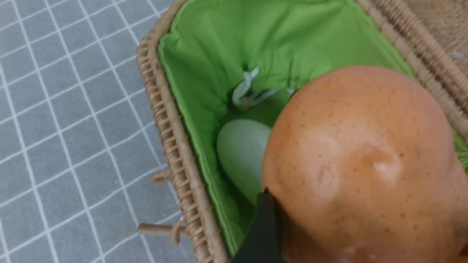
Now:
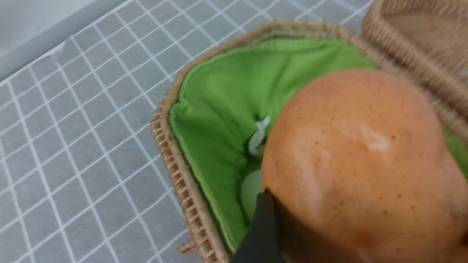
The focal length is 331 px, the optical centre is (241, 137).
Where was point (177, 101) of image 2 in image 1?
[169, 32]
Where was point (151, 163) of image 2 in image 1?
[127, 99]
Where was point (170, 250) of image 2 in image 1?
[137, 185]
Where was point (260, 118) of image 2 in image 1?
[248, 69]
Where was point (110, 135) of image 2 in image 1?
[87, 65]
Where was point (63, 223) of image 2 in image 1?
[26, 145]
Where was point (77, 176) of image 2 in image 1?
[47, 101]
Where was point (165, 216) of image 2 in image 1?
[136, 153]
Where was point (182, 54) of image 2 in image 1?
out of view
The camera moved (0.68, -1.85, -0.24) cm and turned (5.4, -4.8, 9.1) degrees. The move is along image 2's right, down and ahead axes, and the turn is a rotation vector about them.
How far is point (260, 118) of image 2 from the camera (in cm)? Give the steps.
In image 1: (248, 69)
Lens distortion: small
Corrected for the turn = (248, 69) rotated by (-5.4, 4.8, -9.1) degrees = (267, 98)
Parallax in y = 98 - 118 = -20 px
Pixels from centre = 98 - 137 = -39 px
Depth = (focal length * move down - pixels from centre * move ahead) / parallax = (331 * (-1.85) - (-39) * (-0.24)) / (-20) = (-612.35 - 9.36) / (-20) = -621.71 / (-20) = 31.1 cm
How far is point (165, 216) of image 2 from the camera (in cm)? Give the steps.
In image 1: (136, 153)
Lens distortion: small
Corrected for the turn = (136, 153) rotated by (-5.4, 4.8, -9.1) degrees = (171, 198)
Parallax in y = 198 - 216 = -18 px
Pixels from centre = 198 - 137 = 61 px
Depth = (focal length * move down - pixels from centre * move ahead) / parallax = (331 * (-1.85) - 61 * (-0.24)) / (-18) = (-612.35 - (-14.64)) / (-18) = -597.71 / (-18) = 33.2 cm
